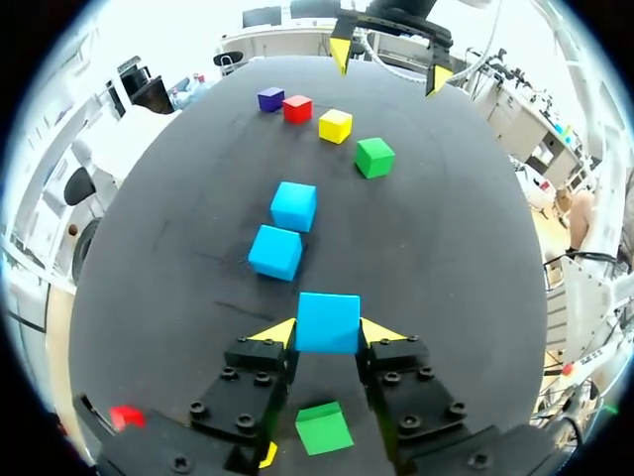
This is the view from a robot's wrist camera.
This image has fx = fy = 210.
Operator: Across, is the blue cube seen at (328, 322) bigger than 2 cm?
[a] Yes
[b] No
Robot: a
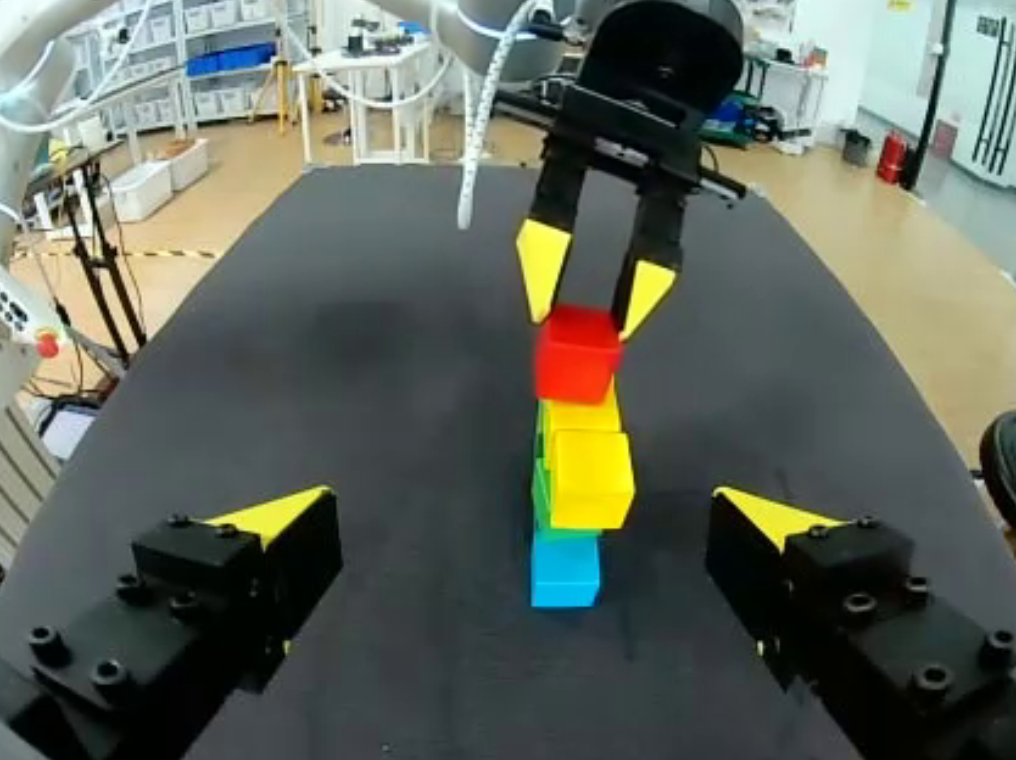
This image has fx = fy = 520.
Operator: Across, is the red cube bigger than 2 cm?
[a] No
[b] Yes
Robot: b
